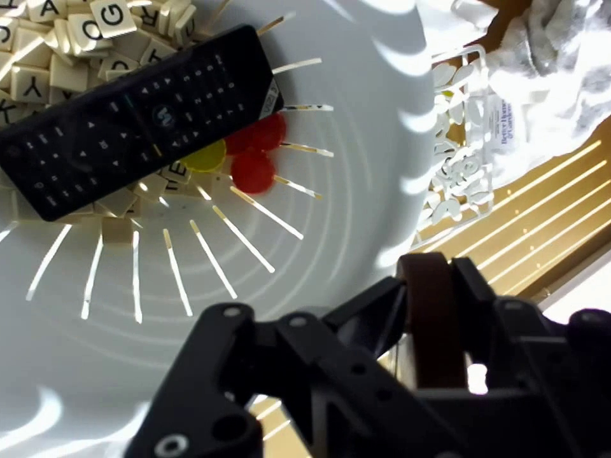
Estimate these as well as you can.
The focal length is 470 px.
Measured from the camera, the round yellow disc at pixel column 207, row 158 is 12 inches away.
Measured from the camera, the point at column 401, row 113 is 9 inches away.
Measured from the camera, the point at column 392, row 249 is 10 inches away.
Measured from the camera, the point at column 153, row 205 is 12 inches away.
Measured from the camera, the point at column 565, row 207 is 20 inches away.
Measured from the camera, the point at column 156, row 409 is 4 inches away.
